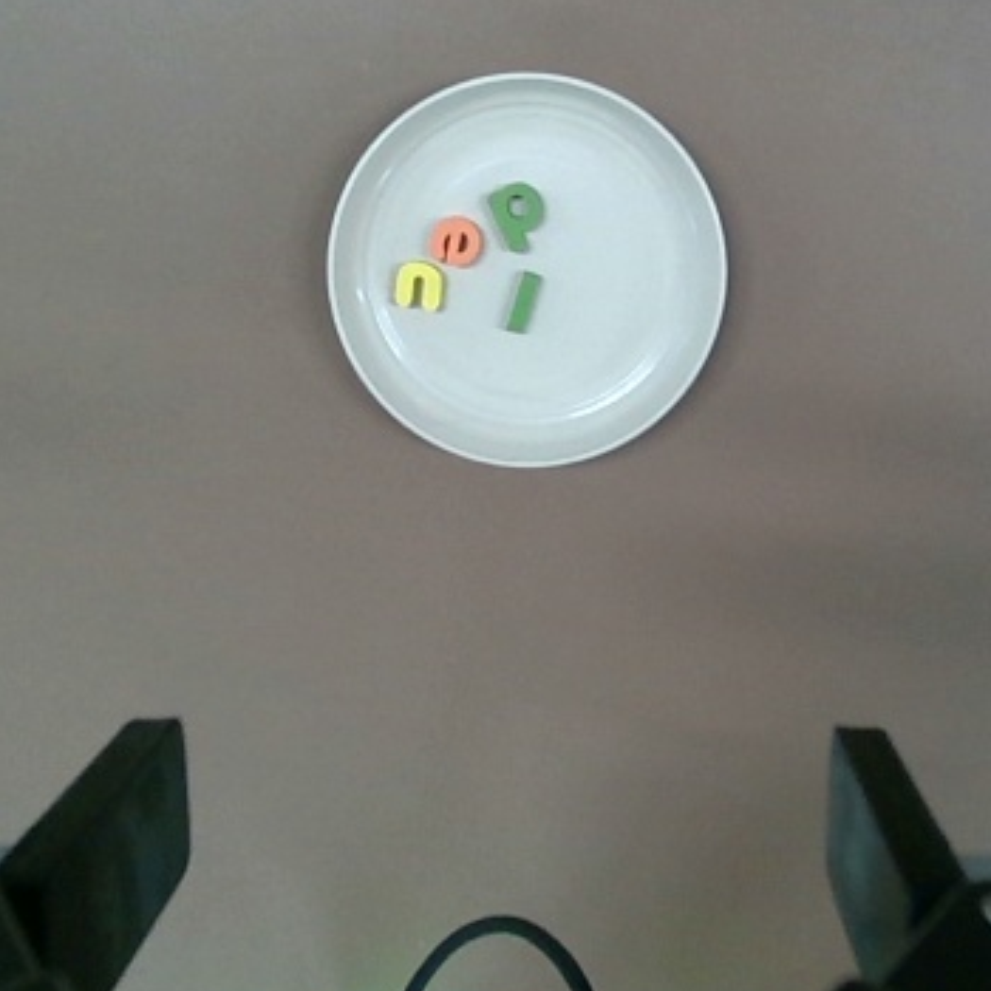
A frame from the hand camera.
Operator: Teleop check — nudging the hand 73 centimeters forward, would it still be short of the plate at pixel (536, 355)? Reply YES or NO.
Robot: NO.
